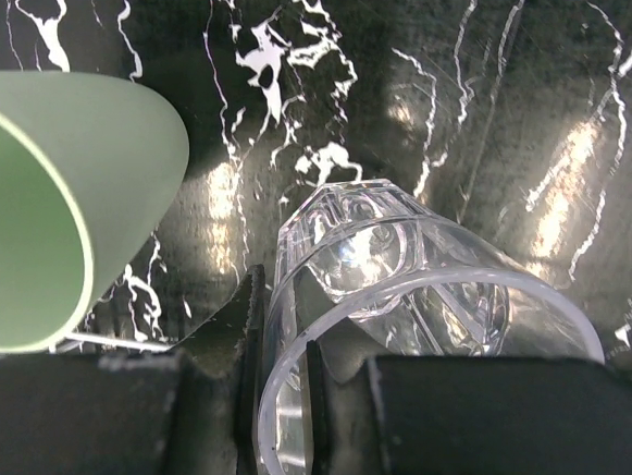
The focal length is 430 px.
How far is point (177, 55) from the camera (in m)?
0.184
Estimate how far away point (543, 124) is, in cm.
17.5
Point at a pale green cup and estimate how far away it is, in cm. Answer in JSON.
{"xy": [60, 167], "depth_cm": 9.8}
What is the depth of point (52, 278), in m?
0.149
